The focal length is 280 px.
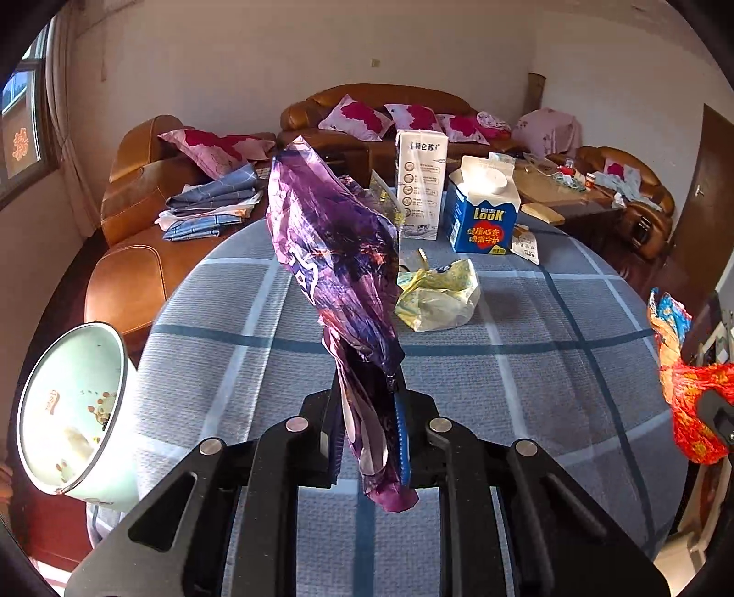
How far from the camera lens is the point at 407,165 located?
283 millimetres

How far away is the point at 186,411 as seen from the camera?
0.514 feet

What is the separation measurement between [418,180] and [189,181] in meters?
1.21

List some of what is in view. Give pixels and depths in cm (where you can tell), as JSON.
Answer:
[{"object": "blue milk carton", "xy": [484, 211], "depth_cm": 28.9}, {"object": "yellow crumpled bag", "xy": [435, 294], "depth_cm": 22.1}, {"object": "pale green trash bin", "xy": [74, 413]}, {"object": "crumpled purple wrapper", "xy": [342, 271], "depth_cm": 9.5}, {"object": "small packet", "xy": [525, 246], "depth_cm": 31.5}, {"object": "white tall carton", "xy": [420, 183], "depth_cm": 29.5}]

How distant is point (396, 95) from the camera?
2.07 metres

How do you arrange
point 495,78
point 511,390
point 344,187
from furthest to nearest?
point 495,78
point 511,390
point 344,187

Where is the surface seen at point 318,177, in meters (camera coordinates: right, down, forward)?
(-0.020, -0.051, 0.107)

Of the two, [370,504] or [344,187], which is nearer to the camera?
[344,187]

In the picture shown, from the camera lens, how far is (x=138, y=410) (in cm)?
15.0

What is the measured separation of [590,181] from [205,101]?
9.755 ft

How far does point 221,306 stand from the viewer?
0.24 metres

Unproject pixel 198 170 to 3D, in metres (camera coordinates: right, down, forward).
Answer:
(-0.836, -0.652, 1.113)

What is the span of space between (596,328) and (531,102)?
4469mm

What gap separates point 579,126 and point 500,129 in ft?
5.23

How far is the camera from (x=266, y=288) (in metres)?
0.26

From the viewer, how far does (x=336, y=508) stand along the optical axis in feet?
0.42

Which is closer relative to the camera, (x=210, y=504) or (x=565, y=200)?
(x=210, y=504)

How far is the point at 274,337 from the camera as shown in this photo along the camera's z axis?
220 millimetres
